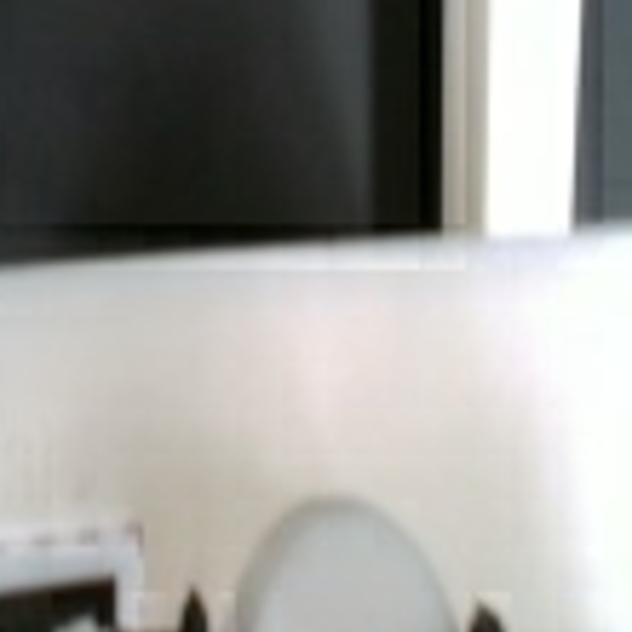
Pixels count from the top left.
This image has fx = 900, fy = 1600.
Which of pixel (x=66, y=376) and pixel (x=491, y=54) is the camera farther from?

pixel (x=491, y=54)

Say whether pixel (x=117, y=416) is located less than 100mm from the camera that shot this.

no

Find the real distance, not the image one, between pixel (x=66, y=376) and pixel (x=491, y=54). (Unit: millimeters)

96

If you measured straight from pixel (x=20, y=48) to pixel (x=531, y=215) with a ruler, what would you get? (Unit: millimeters)

117

